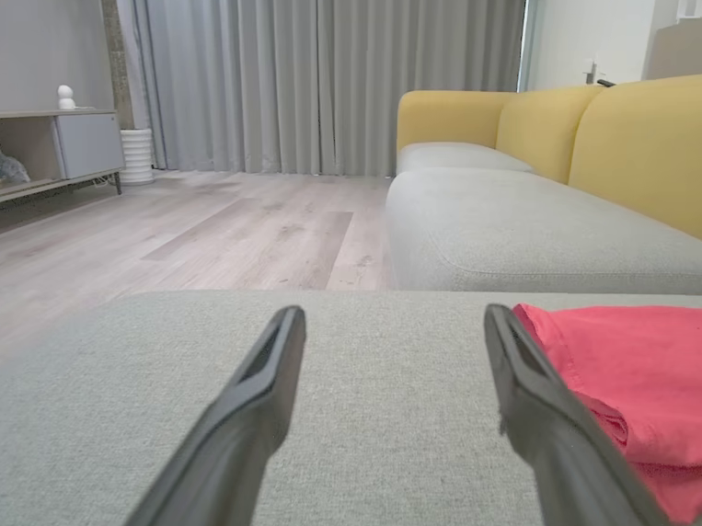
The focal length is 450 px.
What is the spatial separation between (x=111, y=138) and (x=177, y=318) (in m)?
2.692

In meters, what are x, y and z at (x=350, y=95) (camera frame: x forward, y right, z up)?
(3.588, -0.001, 1.317)

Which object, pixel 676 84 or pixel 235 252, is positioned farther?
pixel 235 252

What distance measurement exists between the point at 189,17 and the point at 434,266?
3.604m

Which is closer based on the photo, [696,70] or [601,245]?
[601,245]

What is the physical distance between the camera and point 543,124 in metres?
1.868

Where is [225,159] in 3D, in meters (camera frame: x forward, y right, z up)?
(3.819, -1.016, 0.848)

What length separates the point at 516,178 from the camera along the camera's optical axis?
4.289ft

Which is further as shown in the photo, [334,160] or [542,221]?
[334,160]

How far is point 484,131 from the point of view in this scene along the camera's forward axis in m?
2.724

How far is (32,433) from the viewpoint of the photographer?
0.281 metres

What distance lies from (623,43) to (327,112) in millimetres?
2270

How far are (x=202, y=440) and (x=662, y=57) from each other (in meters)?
2.029

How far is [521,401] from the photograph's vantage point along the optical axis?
0.248 ft

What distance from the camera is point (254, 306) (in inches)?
17.85

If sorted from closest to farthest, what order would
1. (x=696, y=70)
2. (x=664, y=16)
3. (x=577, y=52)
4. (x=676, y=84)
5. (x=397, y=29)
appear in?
(x=676, y=84)
(x=696, y=70)
(x=664, y=16)
(x=577, y=52)
(x=397, y=29)

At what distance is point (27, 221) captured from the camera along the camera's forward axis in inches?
88.26

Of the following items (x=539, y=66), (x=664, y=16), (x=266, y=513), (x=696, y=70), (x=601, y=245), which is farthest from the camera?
(x=539, y=66)

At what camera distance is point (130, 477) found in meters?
0.241

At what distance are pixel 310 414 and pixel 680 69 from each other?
5.916ft

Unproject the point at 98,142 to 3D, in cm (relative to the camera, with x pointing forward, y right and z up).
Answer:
(260.5, -138.5, 66.7)

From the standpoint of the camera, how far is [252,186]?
317.4 centimetres

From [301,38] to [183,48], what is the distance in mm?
914
